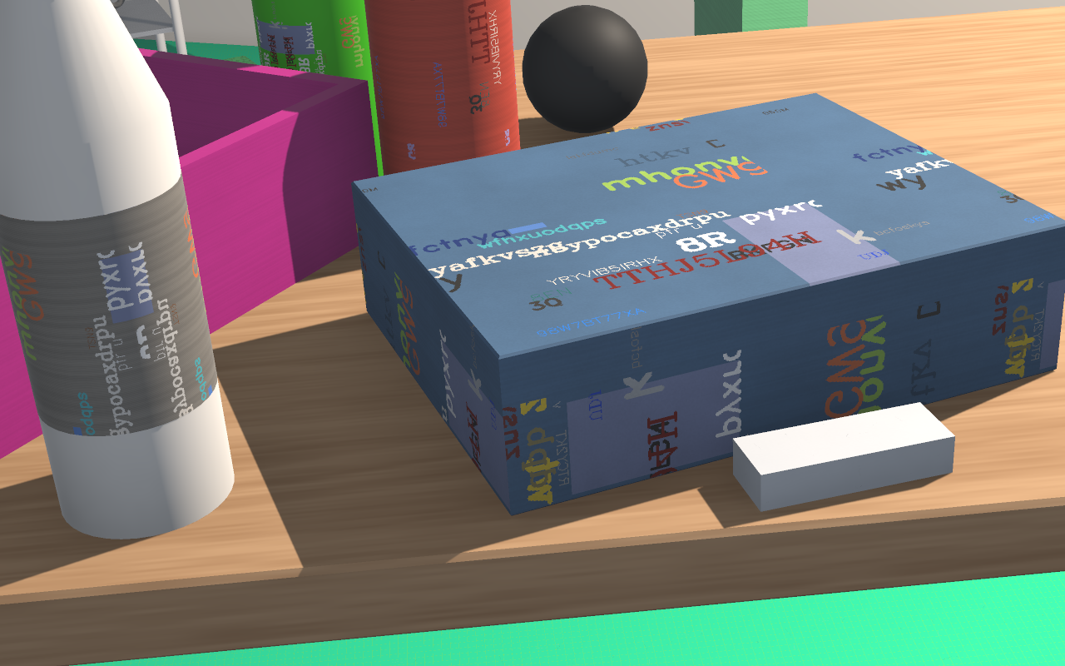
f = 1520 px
Which is nearer in depth, the box at (699, 290) or the ball at (584, 69)?
=> The box.
Report the depth value at the surface at (369, 158).
=> 71.2cm.
Give me the depth of the block at (842, 456).
=> 49.9cm.
Is the surface at (200, 350) farther from the camera than the surface at (999, 170)?
=> No.
Along the viewing direction, how far away is the surface at (150, 554)?
=> 49.8cm.
how far away is the surface at (562, 189) from the camera in this shot
=> 60.3cm.
What's the depth to the surface at (0, 276)?
=> 54.3cm.
